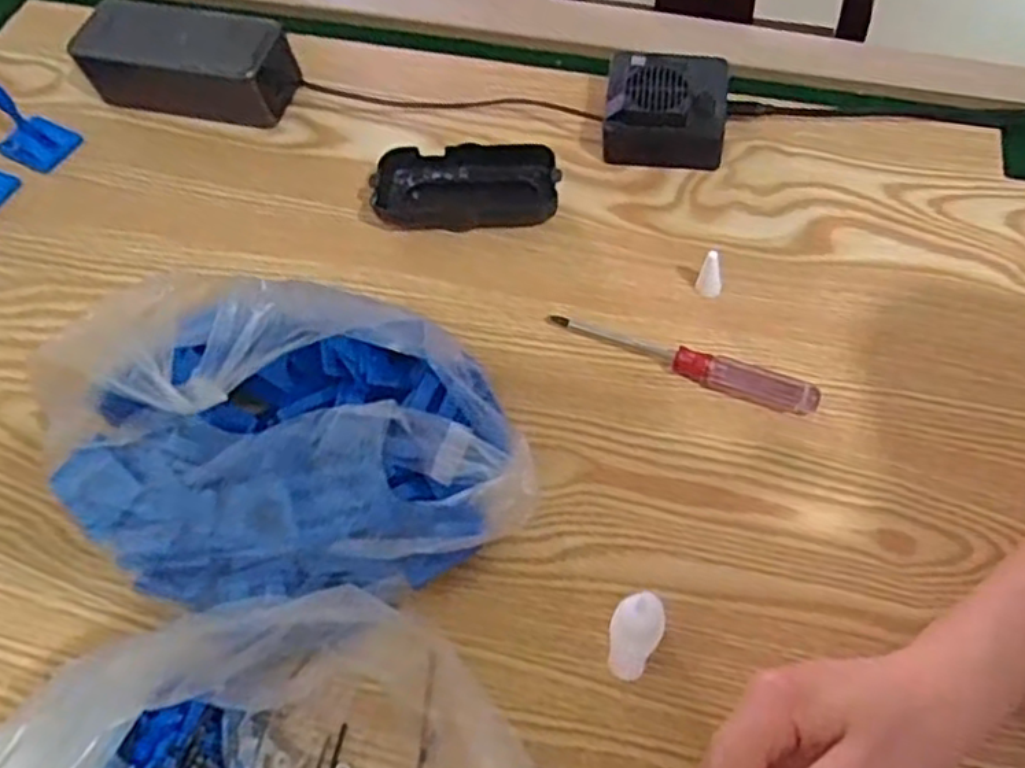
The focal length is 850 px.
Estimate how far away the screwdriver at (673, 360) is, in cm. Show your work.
Edge pixels: (546, 321), (819, 406)
Physical size across the view ≈ 15.6 cm
Size in the image = √((819 − 546)² + (406 − 321)²) = 286 px
Depth = focal length × physical size / size in the image = 850 × 15.6 / 286 = 46.4 cm
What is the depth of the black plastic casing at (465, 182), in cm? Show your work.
Edge pixels: (369, 187), (558, 187)
Physical size across the view ≈ 11.7 cm
Size in the image = 558 − 369 = 189 px
Depth = focal length × physical size / size in the image = 850 × 11.7 / 189 = 52.6 cm
